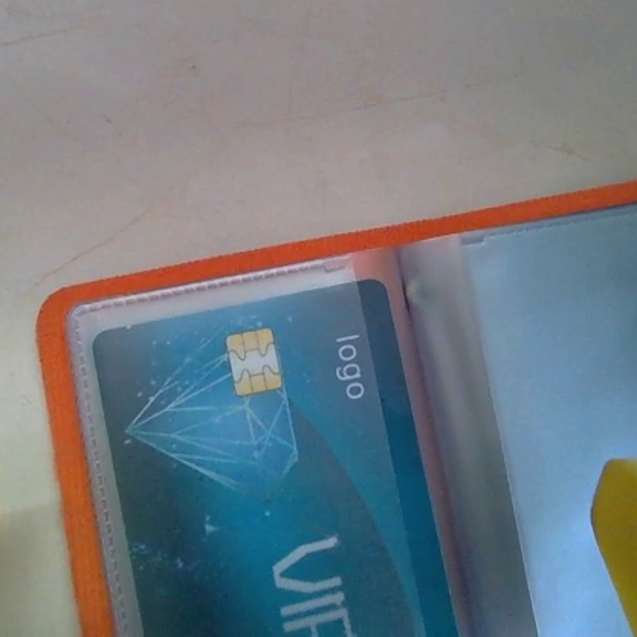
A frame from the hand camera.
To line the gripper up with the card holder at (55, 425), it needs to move 4.5 centimeters left.
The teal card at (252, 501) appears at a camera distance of 11.3 centimeters.
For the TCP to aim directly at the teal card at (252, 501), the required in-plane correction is 0.7 centimeters left and 1.6 centimeters down.
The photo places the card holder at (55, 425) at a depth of 11.3 centimeters.
